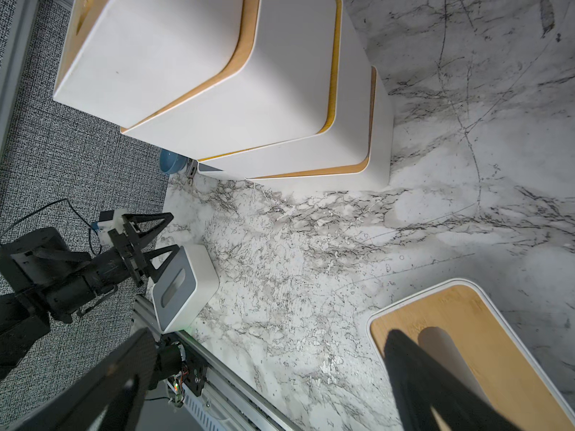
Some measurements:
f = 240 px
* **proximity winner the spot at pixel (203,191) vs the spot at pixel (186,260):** the spot at pixel (186,260)
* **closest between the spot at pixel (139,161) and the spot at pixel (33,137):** the spot at pixel (33,137)
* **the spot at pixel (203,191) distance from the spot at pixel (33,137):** 435 mm
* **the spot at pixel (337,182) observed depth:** 342 mm
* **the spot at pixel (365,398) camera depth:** 341 mm
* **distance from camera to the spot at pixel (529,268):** 269 mm
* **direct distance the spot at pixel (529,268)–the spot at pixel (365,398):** 241 mm
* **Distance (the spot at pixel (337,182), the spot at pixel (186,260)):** 388 mm
